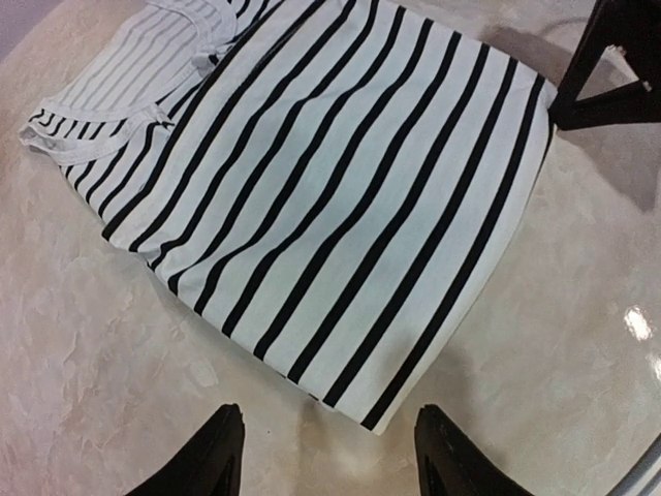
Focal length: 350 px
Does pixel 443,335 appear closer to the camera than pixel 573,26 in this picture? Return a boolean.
true
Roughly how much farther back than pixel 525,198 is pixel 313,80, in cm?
2.9 centimeters behind.
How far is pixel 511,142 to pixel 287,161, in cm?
The distance is about 12.3 centimeters.
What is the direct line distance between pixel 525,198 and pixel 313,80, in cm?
Around 13.7 centimeters.
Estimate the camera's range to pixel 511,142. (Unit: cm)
Maybe 17.0 centimeters.
